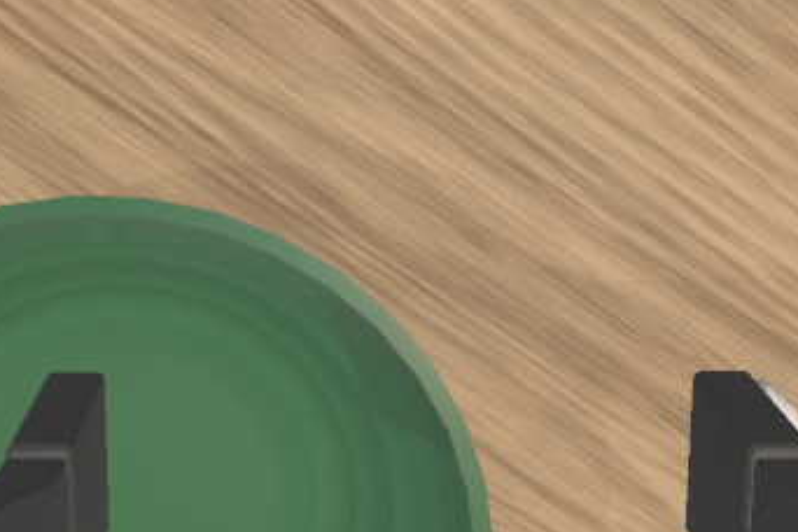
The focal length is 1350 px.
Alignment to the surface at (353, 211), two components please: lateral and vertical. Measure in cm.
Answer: 0.4 cm left, then 1.7 cm up
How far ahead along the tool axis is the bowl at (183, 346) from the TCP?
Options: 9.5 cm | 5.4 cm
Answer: 5.4 cm
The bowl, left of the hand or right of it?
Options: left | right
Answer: left
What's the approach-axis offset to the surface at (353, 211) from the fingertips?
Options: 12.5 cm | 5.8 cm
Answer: 5.8 cm
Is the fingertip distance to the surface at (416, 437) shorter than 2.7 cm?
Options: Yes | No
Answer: No
